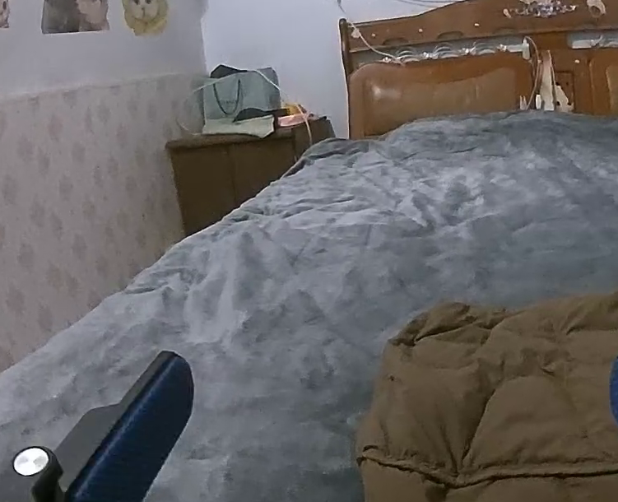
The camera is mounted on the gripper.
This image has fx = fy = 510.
> Estimate how far from the lens point (x=414, y=92) is. [meters] No need to be exact.
2.0
> Tell me if point (x=409, y=3) is beyond 4.5 m from the camera. Yes or no?
No.
> Work out how far point (x=386, y=81) is from the camera's viewpoint. [meters] No need to be exact.
2.0
> camera distance: point (x=370, y=65) less than point (x=94, y=478)? Yes or no?
No.
> Determine whether point (x=451, y=20) is located at a distance greater than 0.9 m from the camera. Yes or no?
Yes.
> What depth does the camera see point (x=267, y=231) at (meters)? No need to be exact.
0.9
